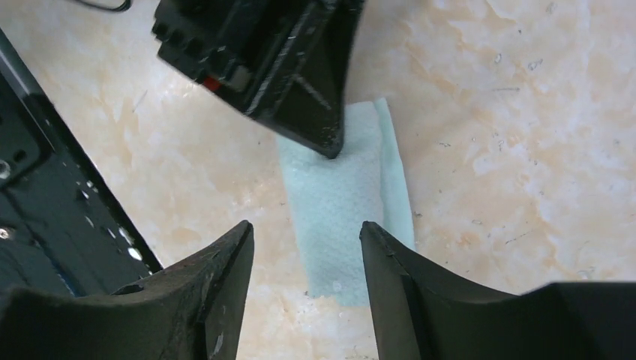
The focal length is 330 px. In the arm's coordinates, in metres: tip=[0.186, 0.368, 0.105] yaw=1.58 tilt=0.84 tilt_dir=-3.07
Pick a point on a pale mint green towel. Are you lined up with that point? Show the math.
Pale mint green towel: pixel (347, 191)
Going straight down, the gripper lands at: (318, 209)
Offset right in the picture ≈ 0.019 m
Offset up in the picture ≈ 0.013 m
Picture right, in the arm's axes = (cos(yaw), sin(yaw)) = (cos(1.58), sin(1.58)) = (-0.009, 1.000)
Picture up, in the arm's axes = (-sin(yaw), cos(yaw)) = (-1.000, -0.009)
Move = offset right × picture right + offset up × picture up = 0.019 × (-0.009, 1.000) + 0.013 × (-1.000, -0.009) = (-0.013, 0.019) m
New position = tip + move = (0.186, 0.368) + (-0.013, 0.019) = (0.173, 0.387) m
Distance to move = √((-0.013)² + 0.019²) = 0.023 m
Lined up (within 0.02 m)? 0.023 ≥ 0.02, so no
